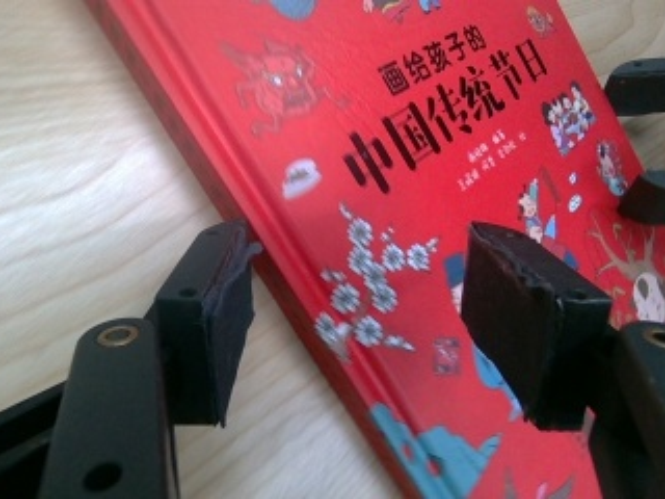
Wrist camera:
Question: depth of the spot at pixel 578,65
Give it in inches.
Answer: 8

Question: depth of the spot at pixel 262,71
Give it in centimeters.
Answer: 10

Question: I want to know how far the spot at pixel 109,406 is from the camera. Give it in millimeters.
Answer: 52

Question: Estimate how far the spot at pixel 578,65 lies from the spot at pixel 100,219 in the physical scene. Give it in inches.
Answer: 8

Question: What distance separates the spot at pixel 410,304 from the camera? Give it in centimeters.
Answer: 11

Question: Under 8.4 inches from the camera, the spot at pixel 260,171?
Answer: Yes

